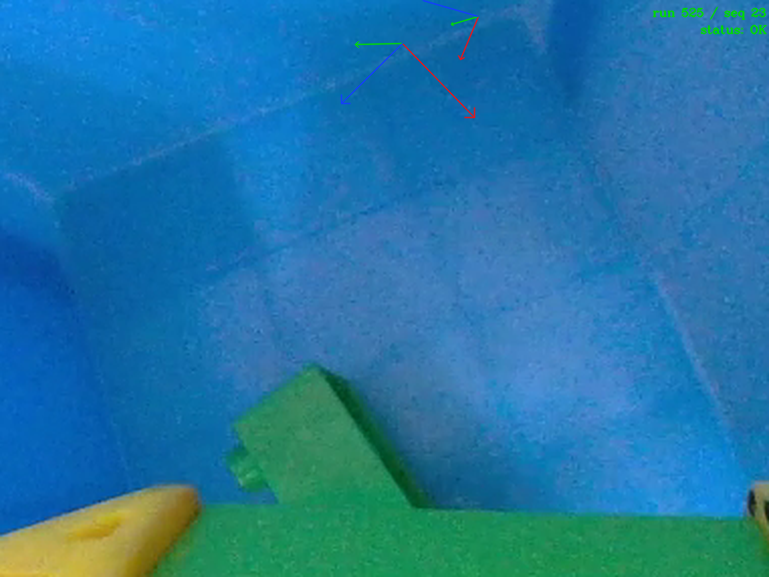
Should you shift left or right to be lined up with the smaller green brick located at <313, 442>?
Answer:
left
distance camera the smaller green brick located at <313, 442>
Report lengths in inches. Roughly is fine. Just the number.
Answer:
6
